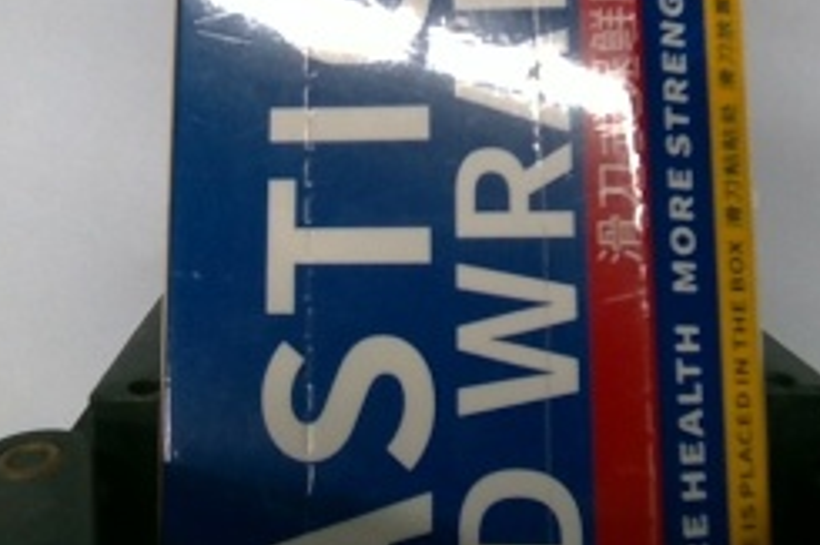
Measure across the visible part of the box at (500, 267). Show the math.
True size ~ 4.5 cm
Endpoints: (169, 267), (754, 267)
Size in the image = 754 - 169 = 585 px
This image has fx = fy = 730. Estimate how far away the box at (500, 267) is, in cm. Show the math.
Distance = focal length * true size / size in the image = 730 * 4.5 / 585 = 5.6 cm
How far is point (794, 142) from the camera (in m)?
0.120
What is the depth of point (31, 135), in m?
0.125
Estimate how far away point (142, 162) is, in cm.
12.4
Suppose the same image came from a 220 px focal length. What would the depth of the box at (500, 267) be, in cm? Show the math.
Distance = focal length * true size / size in the image = 220 * 4.5 / 585 = 1.7 cm
